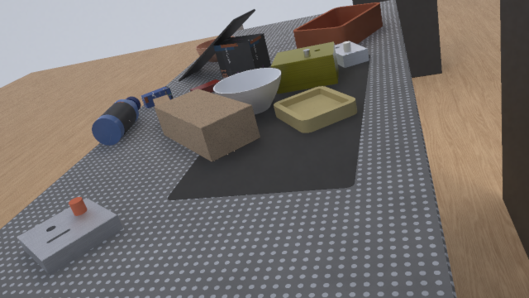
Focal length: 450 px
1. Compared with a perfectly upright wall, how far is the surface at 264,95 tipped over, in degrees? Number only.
29
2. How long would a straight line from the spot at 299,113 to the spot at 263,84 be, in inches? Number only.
5
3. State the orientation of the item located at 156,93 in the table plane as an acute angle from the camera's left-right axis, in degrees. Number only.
32
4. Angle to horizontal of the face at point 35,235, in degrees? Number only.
0
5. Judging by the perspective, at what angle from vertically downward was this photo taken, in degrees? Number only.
65
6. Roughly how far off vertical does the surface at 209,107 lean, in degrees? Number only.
90
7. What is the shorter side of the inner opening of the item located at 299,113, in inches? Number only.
3
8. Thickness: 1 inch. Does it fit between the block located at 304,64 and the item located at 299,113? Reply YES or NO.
YES.
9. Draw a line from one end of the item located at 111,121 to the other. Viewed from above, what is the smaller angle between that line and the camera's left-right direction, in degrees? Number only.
85
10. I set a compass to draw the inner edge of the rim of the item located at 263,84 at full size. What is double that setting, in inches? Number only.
4
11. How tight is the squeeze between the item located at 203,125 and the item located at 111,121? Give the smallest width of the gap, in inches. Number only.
3
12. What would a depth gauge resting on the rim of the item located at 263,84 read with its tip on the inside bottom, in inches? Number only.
2
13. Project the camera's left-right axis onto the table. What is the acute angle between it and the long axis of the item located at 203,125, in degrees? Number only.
55
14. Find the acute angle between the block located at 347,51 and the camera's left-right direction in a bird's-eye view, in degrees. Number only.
77
